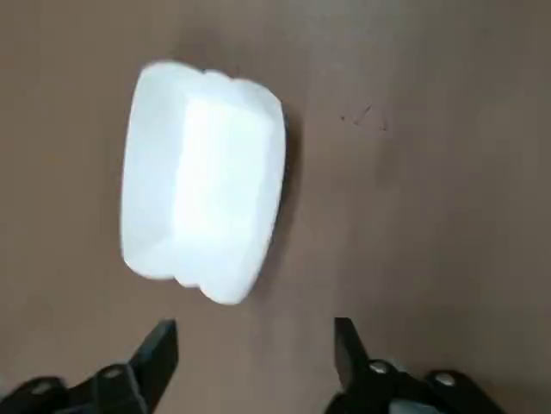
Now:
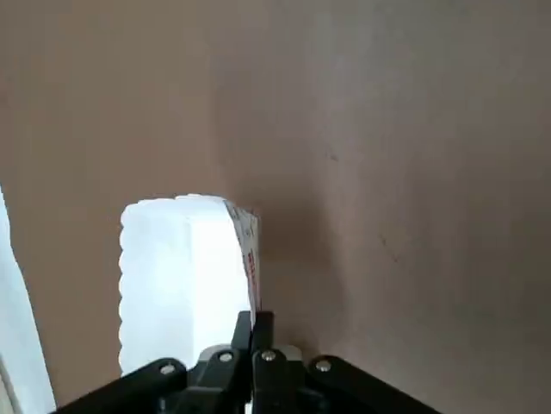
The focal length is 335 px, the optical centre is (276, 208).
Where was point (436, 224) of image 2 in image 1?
out of view
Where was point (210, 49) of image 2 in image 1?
out of view
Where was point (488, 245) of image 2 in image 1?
out of view
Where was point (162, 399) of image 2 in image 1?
on the gripper
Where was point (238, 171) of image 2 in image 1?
out of view
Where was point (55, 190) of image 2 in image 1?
out of view
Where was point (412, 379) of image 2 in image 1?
[412, 88]
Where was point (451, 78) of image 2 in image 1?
out of view
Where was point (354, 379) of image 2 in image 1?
on the gripper
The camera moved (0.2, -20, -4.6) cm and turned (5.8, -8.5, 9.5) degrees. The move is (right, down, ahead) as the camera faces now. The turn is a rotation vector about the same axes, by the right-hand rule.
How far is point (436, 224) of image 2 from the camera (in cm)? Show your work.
In image 1: out of view, so can't triangulate
Estimated depth ≈ 22.2 cm
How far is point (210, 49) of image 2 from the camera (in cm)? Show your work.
In image 1: out of view, so can't triangulate
Estimated depth ≈ 25.5 cm
